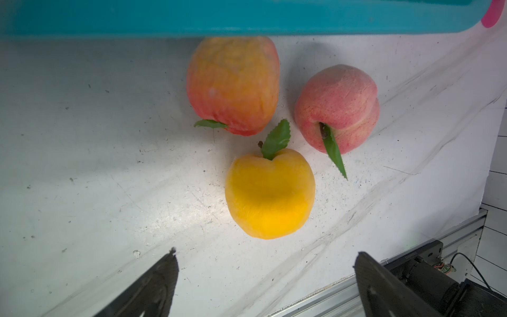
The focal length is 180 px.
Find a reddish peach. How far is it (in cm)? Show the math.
Position in the image: (337, 100)
Endpoints: (301, 91), (373, 127)
Apparent span = √((373 - 301)² + (127 - 91)²) = 80 px
Real span ≈ 6.5 cm
Distance = focal length × real span / apparent span = 180 × 6.5 / 80 = 14.6 cm
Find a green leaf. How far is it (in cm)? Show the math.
Position in the image: (278, 136)
Endpoints: (269, 133), (284, 147)
Apparent span = √((284 - 269)² + (147 - 133)²) = 21 px
Real span ≈ 1.7 cm
Distance = focal length × real span / apparent span = 180 × 1.7 / 21 = 14.6 cm
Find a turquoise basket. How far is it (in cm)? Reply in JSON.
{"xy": [368, 18], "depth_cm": 7.9}
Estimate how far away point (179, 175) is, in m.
0.162
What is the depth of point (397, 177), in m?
0.279
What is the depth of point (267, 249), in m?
0.215
